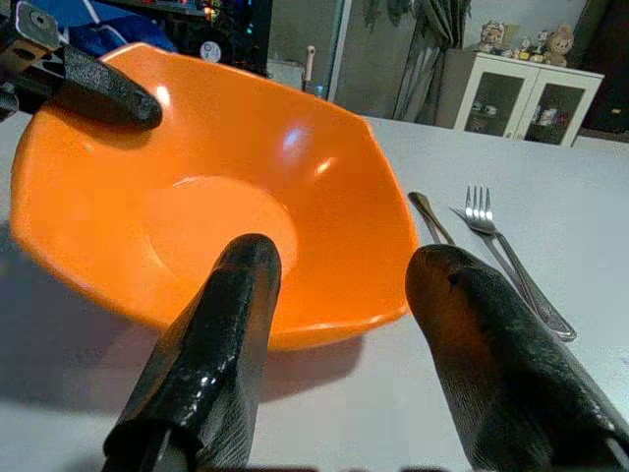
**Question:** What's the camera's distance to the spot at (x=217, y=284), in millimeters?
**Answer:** Its depth is about 72 millimeters.

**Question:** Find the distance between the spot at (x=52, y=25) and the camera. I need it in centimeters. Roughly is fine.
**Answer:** 15 centimeters, roughly.

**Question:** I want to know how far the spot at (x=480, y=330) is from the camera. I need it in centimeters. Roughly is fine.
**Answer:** That's 7 centimeters.

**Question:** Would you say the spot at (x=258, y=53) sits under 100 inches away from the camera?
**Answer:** Yes

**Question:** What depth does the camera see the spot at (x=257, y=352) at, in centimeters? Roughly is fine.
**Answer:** Maybe 7 centimeters.

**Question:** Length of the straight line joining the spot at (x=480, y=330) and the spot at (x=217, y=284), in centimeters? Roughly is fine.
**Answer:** ~5 centimeters

